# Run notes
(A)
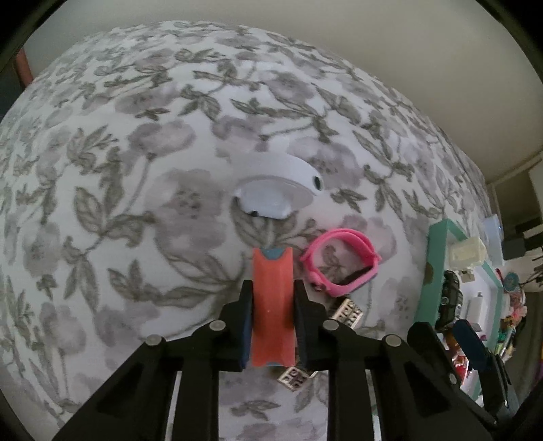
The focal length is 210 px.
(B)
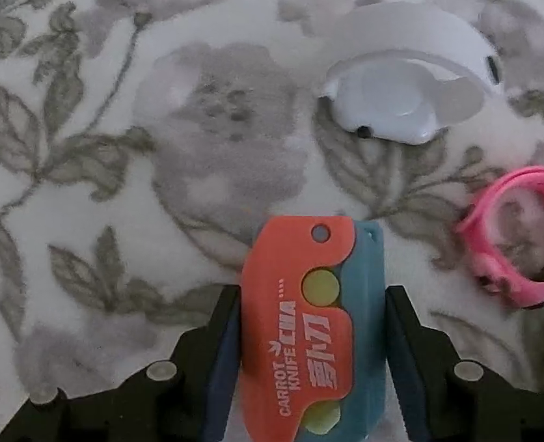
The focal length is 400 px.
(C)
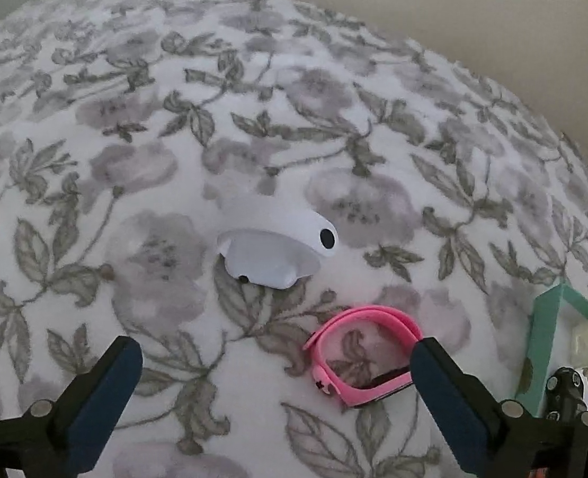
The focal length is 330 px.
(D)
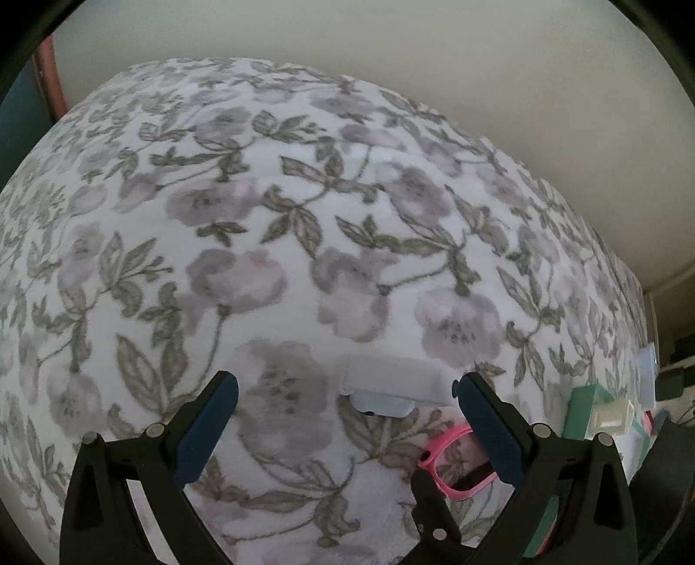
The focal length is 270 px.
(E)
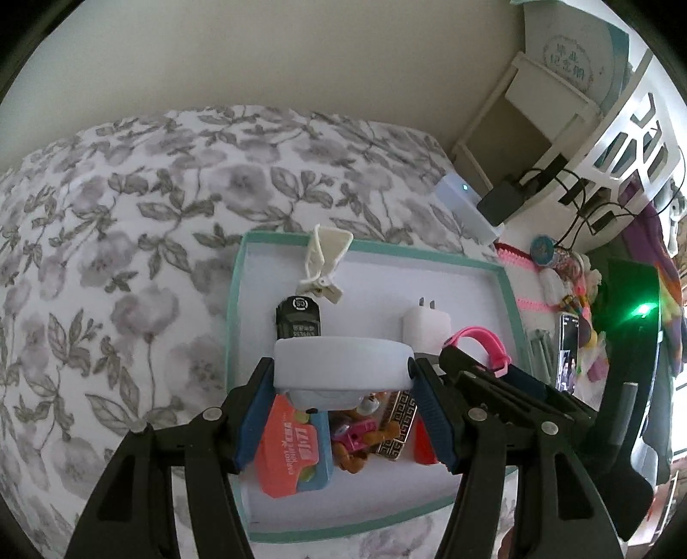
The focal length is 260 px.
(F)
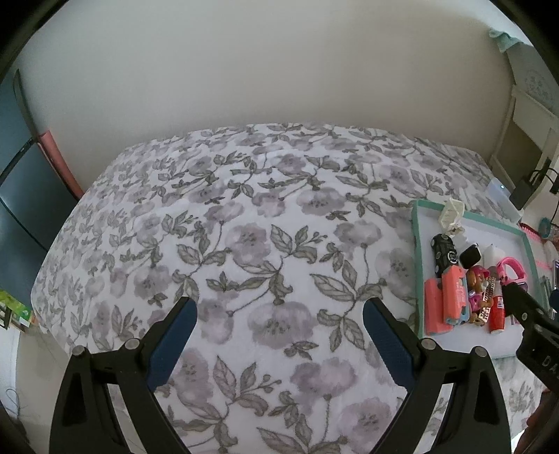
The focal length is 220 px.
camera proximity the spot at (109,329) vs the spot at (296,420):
The spot at (296,420)
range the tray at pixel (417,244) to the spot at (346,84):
45 cm
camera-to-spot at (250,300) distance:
26 cm
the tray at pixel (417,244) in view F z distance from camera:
25 cm
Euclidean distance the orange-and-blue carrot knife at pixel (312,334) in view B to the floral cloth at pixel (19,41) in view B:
18 cm
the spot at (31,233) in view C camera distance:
17 cm
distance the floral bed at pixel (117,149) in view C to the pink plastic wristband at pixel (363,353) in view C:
22 cm
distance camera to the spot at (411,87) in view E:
38 cm
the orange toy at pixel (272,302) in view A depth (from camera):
11 cm
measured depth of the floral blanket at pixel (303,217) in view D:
19 cm
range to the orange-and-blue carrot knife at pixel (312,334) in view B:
10 cm
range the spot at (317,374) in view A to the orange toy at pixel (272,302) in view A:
9 cm
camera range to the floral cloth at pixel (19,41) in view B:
15 cm
